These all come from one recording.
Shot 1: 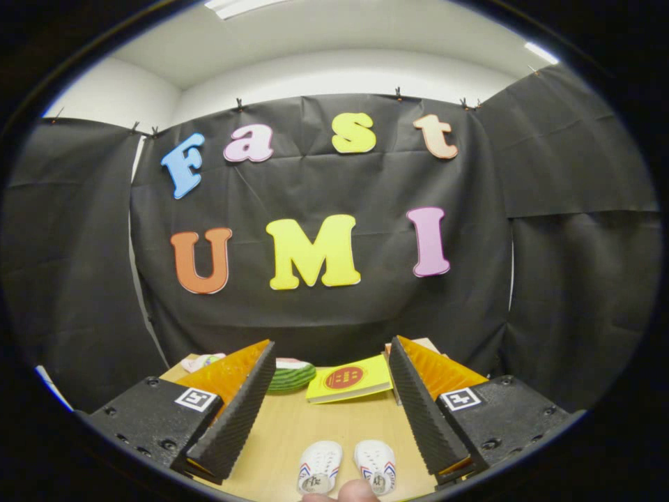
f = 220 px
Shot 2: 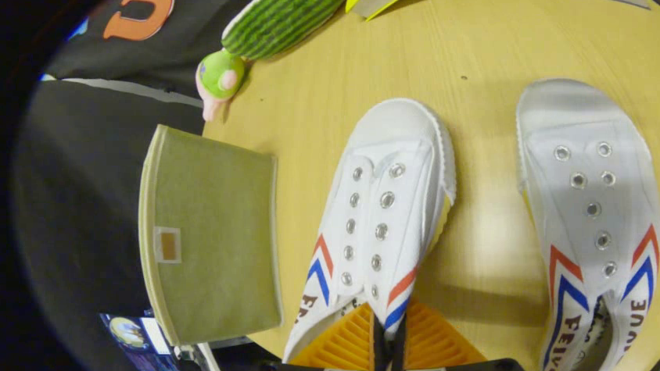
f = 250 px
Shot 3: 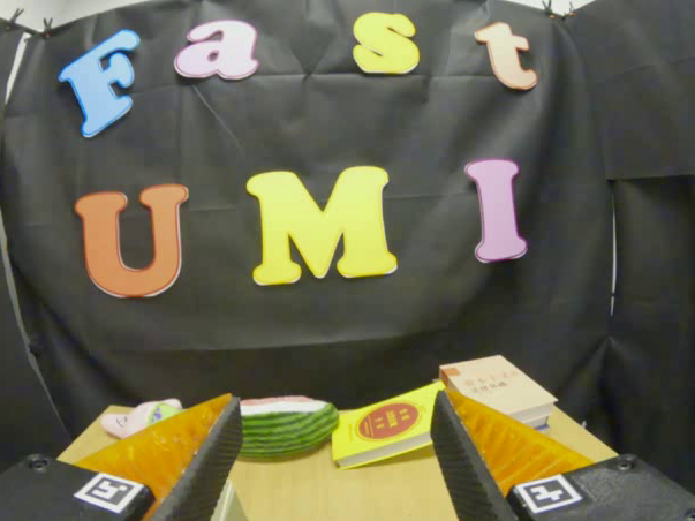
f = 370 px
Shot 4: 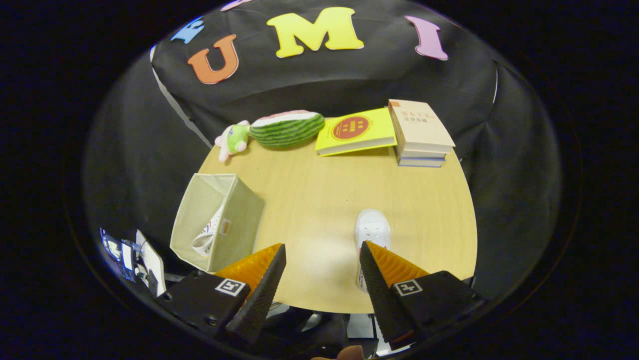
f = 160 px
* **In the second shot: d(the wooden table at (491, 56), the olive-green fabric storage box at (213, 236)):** 35.7 centimetres.
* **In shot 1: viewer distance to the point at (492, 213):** 82.9 centimetres.
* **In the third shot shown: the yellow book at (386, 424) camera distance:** 67.7 centimetres.
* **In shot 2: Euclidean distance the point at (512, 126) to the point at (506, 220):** 8.3 centimetres.
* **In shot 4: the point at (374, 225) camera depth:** 35.2 centimetres.
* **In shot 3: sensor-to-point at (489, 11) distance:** 90.5 centimetres.
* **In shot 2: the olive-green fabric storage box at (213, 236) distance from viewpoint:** 26.7 centimetres.
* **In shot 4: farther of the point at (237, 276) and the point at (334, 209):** The point at (334, 209).
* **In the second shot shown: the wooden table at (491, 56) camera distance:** 16.4 centimetres.
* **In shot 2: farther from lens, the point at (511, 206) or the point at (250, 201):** The point at (250, 201).
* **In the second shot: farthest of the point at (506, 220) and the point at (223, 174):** The point at (223, 174).
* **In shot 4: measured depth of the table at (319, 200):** 46.5 centimetres.
